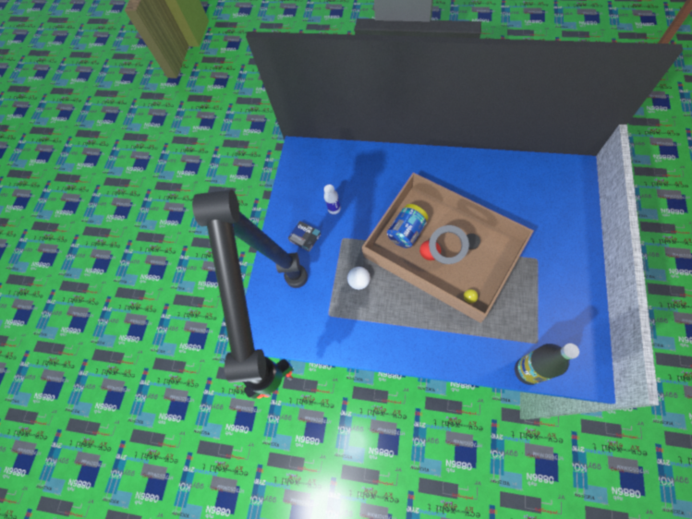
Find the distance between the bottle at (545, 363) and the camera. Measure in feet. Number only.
3.1
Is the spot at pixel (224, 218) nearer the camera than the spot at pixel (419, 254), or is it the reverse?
spot at pixel (224, 218)
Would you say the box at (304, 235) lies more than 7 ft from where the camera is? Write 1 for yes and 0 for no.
0
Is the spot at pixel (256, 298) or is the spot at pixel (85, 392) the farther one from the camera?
spot at pixel (85, 392)
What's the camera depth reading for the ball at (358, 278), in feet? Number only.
4.0
